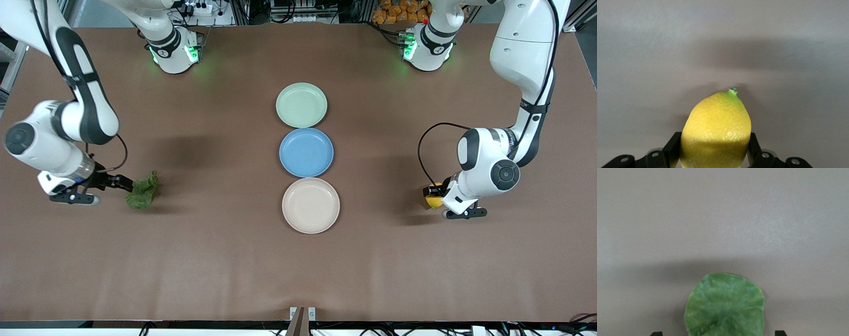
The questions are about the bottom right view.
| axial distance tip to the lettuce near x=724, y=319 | 9.0 centimeters. |
